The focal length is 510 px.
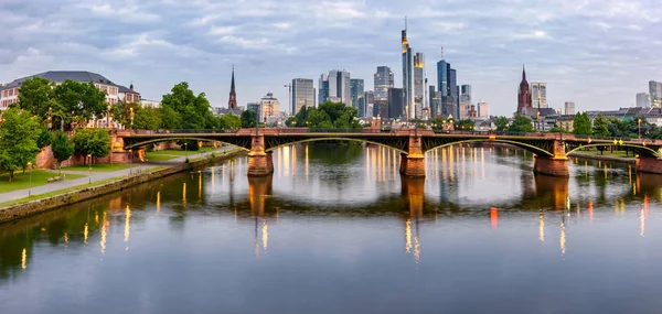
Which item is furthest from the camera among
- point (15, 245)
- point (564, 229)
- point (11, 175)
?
point (11, 175)

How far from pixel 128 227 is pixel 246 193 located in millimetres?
24728

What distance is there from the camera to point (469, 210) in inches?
2282

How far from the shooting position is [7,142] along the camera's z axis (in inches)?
2349

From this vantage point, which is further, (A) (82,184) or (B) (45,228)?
(A) (82,184)

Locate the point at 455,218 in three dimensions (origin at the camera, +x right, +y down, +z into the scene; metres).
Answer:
(13.00, 6.47, 53.28)

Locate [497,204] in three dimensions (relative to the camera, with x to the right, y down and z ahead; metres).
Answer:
(20.50, 5.86, 62.81)

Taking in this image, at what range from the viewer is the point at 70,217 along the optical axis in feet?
163

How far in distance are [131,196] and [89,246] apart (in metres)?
26.0

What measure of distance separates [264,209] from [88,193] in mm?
20630

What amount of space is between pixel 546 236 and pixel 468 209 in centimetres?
1415

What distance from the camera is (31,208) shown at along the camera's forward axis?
157 ft

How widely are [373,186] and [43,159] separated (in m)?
49.1

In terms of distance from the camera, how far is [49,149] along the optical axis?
251 ft

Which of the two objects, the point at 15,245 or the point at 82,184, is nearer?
the point at 15,245

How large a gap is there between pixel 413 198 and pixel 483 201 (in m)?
8.95

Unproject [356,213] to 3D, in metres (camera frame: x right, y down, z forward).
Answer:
(2.87, 6.22, 56.25)

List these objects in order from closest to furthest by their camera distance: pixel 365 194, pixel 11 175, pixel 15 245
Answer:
pixel 15 245
pixel 11 175
pixel 365 194

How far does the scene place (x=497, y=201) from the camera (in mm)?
65312

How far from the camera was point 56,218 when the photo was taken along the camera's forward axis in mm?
48688

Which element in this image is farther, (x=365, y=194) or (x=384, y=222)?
(x=365, y=194)

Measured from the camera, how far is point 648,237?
44594 mm

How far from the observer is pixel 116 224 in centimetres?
4828
